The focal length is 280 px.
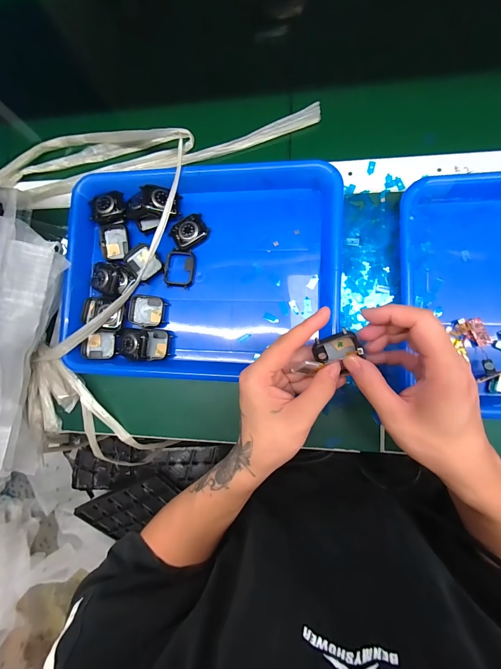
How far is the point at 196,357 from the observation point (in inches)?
13.58

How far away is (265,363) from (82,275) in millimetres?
280

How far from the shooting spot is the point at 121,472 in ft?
2.63

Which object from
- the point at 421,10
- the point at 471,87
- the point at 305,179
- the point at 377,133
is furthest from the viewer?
the point at 377,133

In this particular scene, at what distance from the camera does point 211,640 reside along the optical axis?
0.645 ft

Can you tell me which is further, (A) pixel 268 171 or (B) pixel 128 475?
(B) pixel 128 475

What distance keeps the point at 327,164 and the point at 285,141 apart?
3.12 inches

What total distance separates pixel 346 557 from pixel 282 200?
14.53 inches

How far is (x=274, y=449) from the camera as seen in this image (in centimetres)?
22.7

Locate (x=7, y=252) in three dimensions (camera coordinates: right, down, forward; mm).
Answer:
(-247, -83, 285)

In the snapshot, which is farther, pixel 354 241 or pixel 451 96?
pixel 451 96

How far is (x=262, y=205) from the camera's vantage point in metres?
0.34

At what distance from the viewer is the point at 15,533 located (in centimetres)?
106.2

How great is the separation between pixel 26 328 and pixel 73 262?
0.319ft

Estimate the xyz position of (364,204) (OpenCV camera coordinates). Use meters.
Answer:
(0.135, -0.154, 0.332)

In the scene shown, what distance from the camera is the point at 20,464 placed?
13.24 inches

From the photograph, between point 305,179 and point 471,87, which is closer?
point 305,179

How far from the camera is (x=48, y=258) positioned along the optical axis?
30.7cm

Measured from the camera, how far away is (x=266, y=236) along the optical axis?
341mm

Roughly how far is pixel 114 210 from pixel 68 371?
20.8cm

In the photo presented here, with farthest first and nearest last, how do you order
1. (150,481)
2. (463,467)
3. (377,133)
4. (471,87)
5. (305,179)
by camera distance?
(377,133) > (471,87) > (150,481) > (305,179) > (463,467)

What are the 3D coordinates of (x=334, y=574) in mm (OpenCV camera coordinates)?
(70, 200, 235)

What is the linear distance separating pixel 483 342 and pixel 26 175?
23.95 inches
